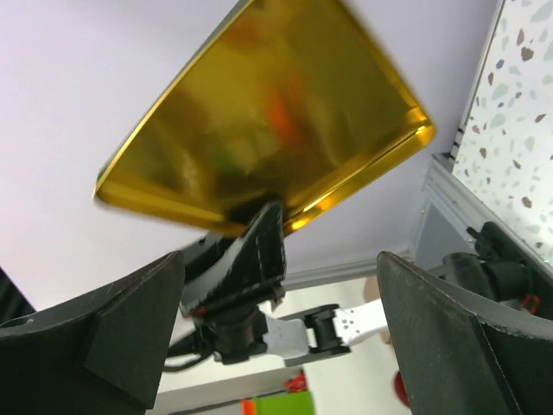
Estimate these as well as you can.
Q: Work out how much farther pixel x=37, y=159 lies from the camera than pixel x=222, y=347 does. (in cm)
A: 17.4
Q: What distance separates pixel x=422, y=367 from the camera? (in cm)
A: 9.7
Q: How far from the camera would you say pixel x=439, y=204 is? (in cm)
A: 72.0
Q: What's the depth of pixel x=333, y=314 in this frame? (in cm)
A: 57.9
Q: Could you estimate how far pixel x=77, y=89 is from the camera? (in cm)
A: 49.6
Q: Checking: how far is pixel x=422, y=367 from pixel x=77, y=89? (in cm)
A: 57.4
